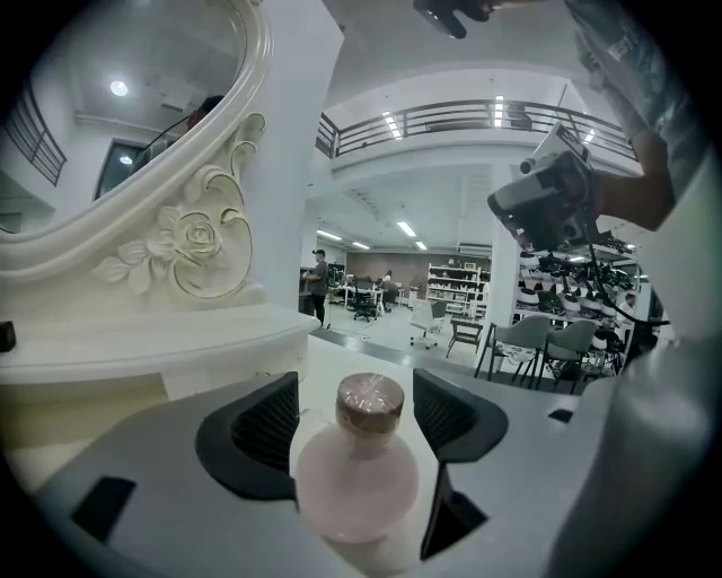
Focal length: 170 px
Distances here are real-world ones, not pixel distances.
The distance separating the point at column 403, row 246 and the point at column 489, row 175 is roughly 330 cm.
From the viewpoint of this photo, the point at column 337, row 298 is 555 cm away.
From the viewpoint, the point at column 489, row 175 is farther than the point at column 394, row 371 by approximately 133 cm.
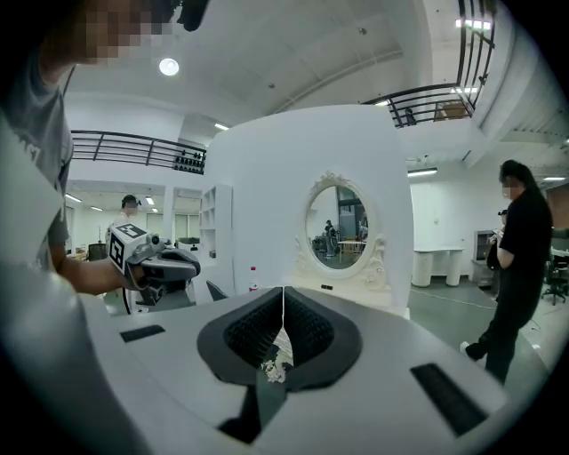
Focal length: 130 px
The distance separating the point at column 225, row 203 and the point at column 224, row 253 is roughly 70 cm.
From the viewpoint of this photo, the point at column 345, row 267 is 79 cm away.
From the viewpoint, the point at column 253, row 231 is farther than the point at column 397, row 266 by approximately 87 cm.
